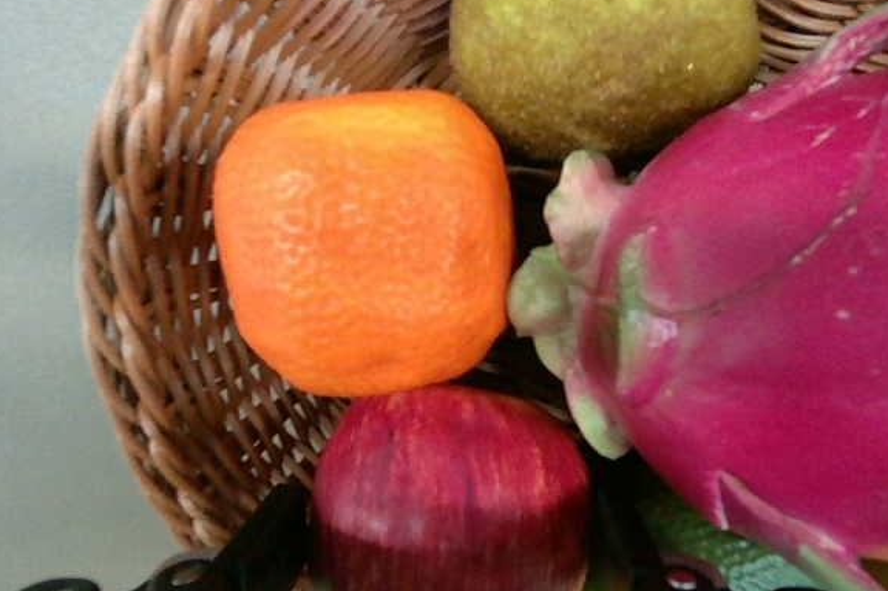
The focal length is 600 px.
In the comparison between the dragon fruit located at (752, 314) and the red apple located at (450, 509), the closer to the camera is the dragon fruit.
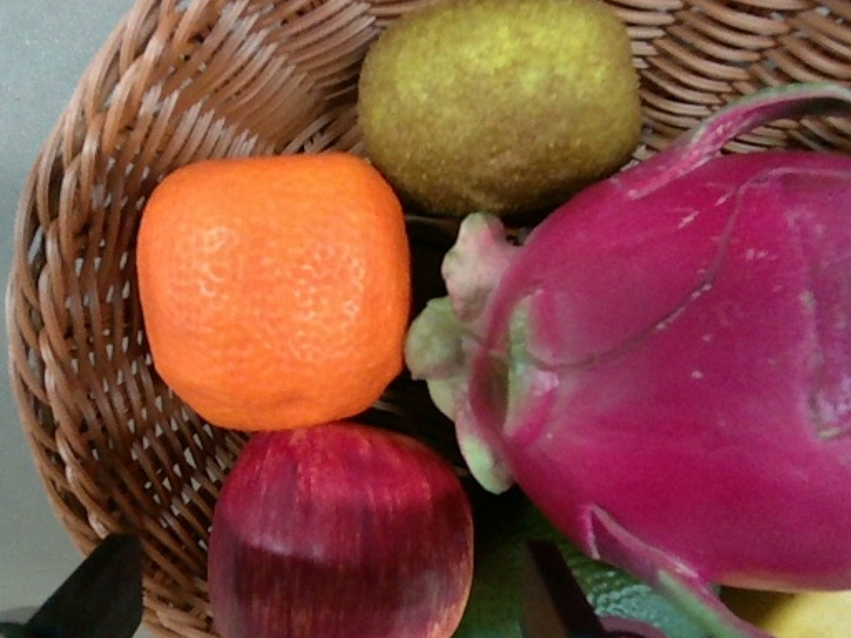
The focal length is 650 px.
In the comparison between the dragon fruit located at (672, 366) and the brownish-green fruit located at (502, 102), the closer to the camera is the dragon fruit.
